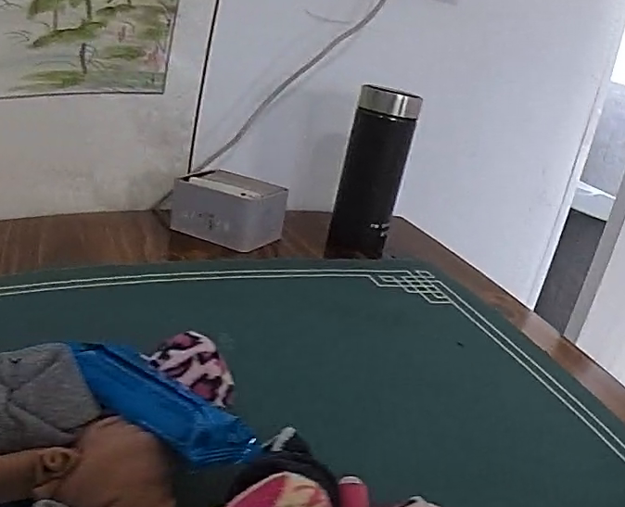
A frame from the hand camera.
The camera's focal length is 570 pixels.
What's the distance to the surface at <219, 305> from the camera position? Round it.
Approximately 0.47 m.
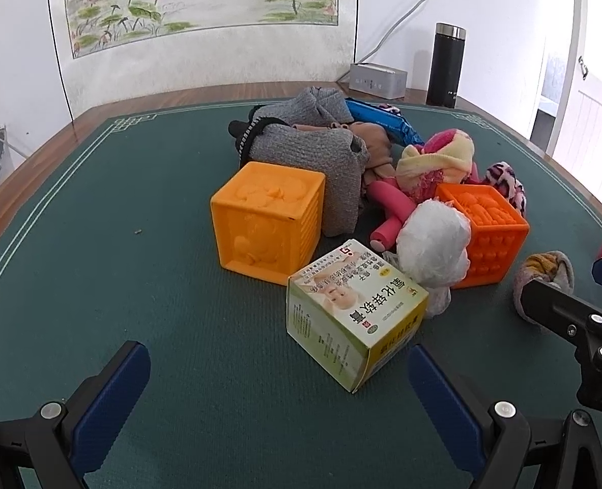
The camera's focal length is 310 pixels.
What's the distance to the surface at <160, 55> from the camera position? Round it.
Approximately 0.58 m.
